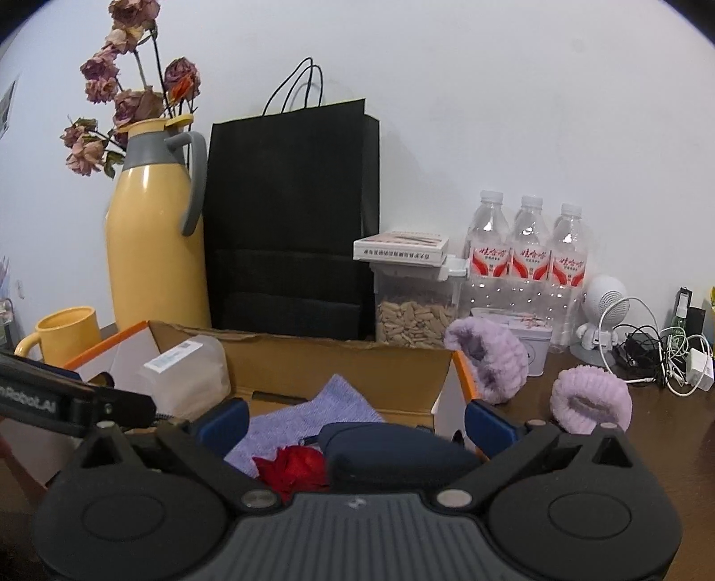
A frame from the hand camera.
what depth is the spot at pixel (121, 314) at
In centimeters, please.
Roughly 34.5 centimeters from the viewpoint.
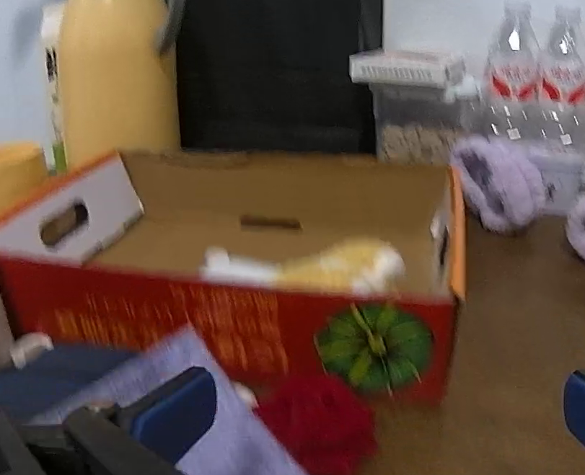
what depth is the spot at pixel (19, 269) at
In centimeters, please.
Roughly 30.6 centimeters from the viewpoint.
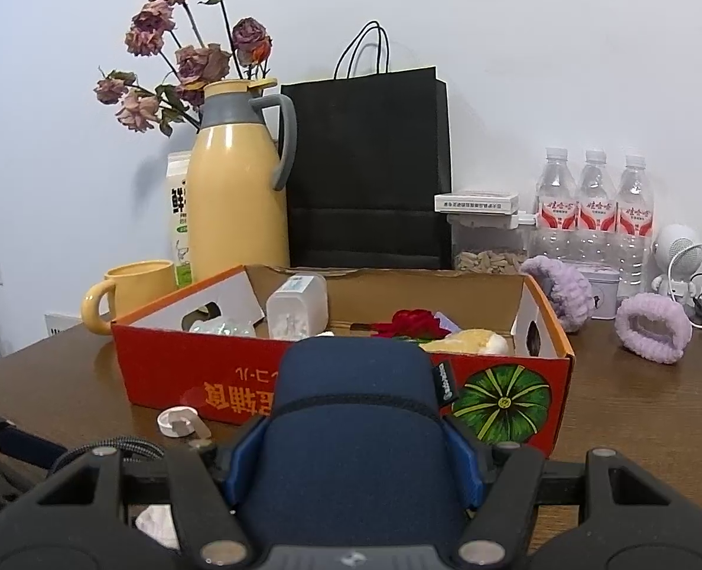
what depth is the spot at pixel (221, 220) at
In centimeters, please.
Roughly 53.5 centimeters from the viewpoint.
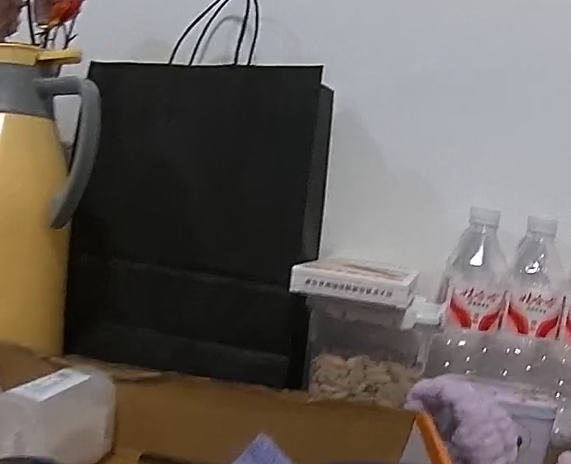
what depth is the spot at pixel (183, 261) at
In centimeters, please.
Roughly 57.2 centimeters from the viewpoint.
